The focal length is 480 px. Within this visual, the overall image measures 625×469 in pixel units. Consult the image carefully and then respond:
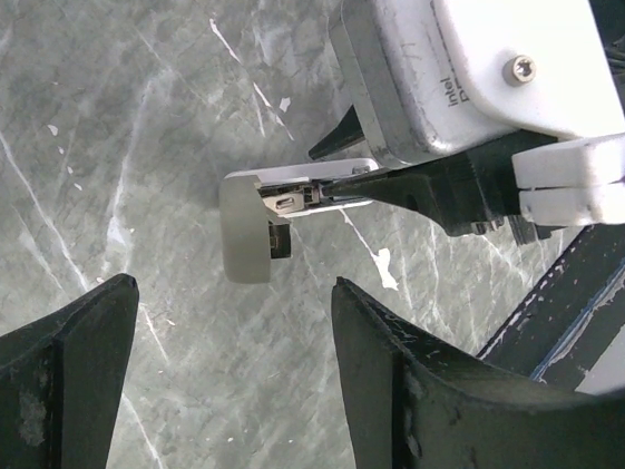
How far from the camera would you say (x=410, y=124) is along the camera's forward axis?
9.9cm

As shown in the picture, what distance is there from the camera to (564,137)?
102mm

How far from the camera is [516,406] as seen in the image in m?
0.048

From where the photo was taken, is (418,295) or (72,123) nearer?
(72,123)

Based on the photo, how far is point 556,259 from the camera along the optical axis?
17.05 inches

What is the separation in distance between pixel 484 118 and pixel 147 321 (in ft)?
0.710

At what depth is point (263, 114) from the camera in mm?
277

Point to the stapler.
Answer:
(251, 232)

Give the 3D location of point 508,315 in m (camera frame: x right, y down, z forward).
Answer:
(0.158, 0.066, 0.413)

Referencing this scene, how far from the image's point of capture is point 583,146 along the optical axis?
0.081 m

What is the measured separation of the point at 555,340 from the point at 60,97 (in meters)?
0.432

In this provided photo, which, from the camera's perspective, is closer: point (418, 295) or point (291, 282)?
point (291, 282)

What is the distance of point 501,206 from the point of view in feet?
0.340

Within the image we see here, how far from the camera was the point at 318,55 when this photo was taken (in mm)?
289

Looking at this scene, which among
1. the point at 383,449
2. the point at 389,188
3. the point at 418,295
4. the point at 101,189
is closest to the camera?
the point at 383,449

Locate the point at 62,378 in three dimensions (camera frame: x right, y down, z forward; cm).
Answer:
(-4.7, 2.7, 8.6)
